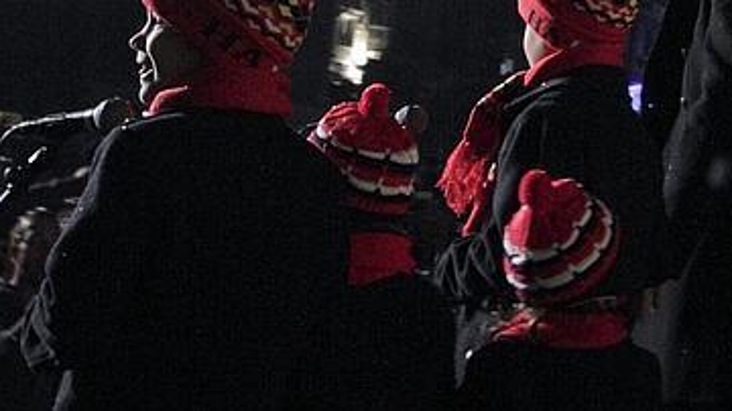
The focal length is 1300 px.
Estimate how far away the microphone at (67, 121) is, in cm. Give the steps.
Edges: (1, 141), (131, 106)
True size parallel to the image plane ≈ 40.8 cm
Apparent size = √((131 − 1)² + (141 − 106)²) = 135 px
Depth = focal length × true size ÷ apparent size = 1300 × 40.8 ÷ 135 = 392.9 cm
